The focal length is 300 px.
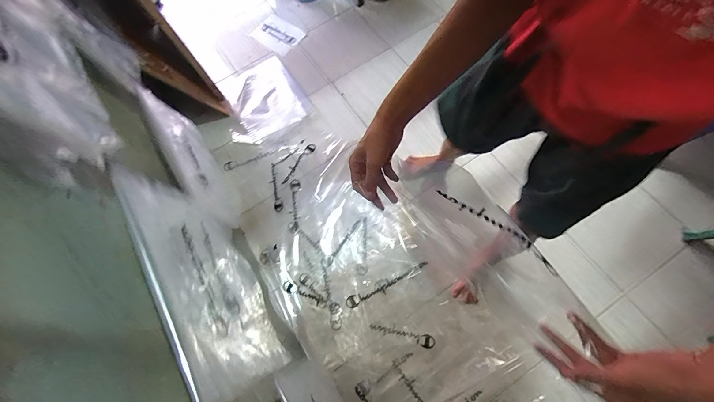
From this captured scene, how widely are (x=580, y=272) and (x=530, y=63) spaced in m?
1.145

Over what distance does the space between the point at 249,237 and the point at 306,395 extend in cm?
64.0

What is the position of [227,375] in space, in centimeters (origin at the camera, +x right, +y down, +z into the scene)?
(-26.7, 36.1, 62.5)

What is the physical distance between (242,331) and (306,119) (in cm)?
110.6

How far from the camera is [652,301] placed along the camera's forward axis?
1.169 meters

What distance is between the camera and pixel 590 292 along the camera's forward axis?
48.48 inches

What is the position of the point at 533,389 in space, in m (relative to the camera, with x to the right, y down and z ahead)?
(0.640, 0.682, 1.093)

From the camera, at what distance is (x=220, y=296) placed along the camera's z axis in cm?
68.5

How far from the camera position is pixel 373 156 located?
489 millimetres

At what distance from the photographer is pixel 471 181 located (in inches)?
50.95

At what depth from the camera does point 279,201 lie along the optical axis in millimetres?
1391

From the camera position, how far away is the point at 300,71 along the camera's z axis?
1622mm

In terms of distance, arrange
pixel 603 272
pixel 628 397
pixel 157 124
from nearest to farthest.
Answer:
pixel 628 397 < pixel 157 124 < pixel 603 272

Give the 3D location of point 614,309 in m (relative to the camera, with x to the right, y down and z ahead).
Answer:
(1.014, 0.429, 1.190)

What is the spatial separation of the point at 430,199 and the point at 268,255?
74.1cm

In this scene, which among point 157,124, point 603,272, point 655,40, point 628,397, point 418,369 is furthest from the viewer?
point 603,272

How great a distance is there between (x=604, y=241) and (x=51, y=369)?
5.617ft

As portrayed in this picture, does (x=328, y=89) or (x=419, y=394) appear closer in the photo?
(x=419, y=394)

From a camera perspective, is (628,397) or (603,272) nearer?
(628,397)

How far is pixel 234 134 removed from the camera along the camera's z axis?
4.926 ft

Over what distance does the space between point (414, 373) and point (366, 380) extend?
0.605 feet

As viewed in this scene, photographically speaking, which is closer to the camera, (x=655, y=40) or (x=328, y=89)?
(x=655, y=40)

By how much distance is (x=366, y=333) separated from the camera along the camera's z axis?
1.188 meters
